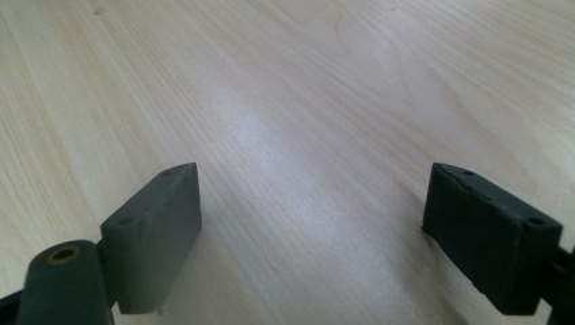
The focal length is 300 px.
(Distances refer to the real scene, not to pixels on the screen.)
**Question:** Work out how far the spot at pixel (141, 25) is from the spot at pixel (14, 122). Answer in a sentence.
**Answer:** The spot at pixel (141, 25) and the spot at pixel (14, 122) sit about 75 millimeters from each other.

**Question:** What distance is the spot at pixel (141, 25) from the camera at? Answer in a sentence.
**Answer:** Judging by eye, the spot at pixel (141, 25) is 156 millimeters from the camera.

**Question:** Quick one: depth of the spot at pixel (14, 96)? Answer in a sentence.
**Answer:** The z-distance from the camera to the spot at pixel (14, 96) is 131 millimeters.

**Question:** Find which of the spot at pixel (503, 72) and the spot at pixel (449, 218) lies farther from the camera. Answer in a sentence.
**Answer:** Ranking the spot at pixel (503, 72) and the spot at pixel (449, 218) by depth, the farther comes out as the spot at pixel (503, 72).

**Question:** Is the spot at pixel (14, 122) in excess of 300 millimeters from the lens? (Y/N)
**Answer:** N

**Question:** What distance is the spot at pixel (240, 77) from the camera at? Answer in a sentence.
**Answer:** Along the camera's viewing axis, the spot at pixel (240, 77) is 137 millimeters out.

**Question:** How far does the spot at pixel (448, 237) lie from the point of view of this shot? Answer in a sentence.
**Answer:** The spot at pixel (448, 237) sits 79 millimeters from the camera.

